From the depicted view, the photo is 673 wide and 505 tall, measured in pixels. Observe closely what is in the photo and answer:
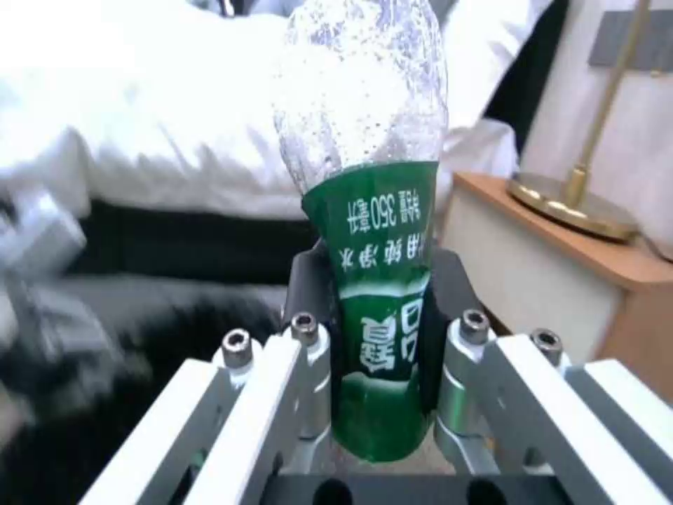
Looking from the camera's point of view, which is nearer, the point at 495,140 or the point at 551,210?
the point at 551,210

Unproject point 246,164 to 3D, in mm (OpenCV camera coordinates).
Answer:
(-168, -124, 632)

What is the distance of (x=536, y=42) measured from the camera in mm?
922

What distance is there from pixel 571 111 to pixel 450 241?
44.5 cm

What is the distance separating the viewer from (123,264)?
0.659m

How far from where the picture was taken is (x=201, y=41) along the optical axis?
23.93 inches

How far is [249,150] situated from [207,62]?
0.132 metres

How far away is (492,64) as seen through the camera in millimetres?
886

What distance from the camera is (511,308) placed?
2.131 feet

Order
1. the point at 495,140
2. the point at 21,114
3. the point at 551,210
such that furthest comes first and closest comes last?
the point at 495,140
the point at 551,210
the point at 21,114

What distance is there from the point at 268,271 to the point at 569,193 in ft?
2.048

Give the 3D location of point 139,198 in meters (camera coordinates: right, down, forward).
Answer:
(-0.347, -0.074, 0.599)

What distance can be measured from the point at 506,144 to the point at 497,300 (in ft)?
1.470

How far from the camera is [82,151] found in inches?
21.37

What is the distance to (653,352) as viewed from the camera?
57.1 cm

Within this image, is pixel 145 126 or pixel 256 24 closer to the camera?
pixel 145 126

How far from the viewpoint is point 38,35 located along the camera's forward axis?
0.527 m

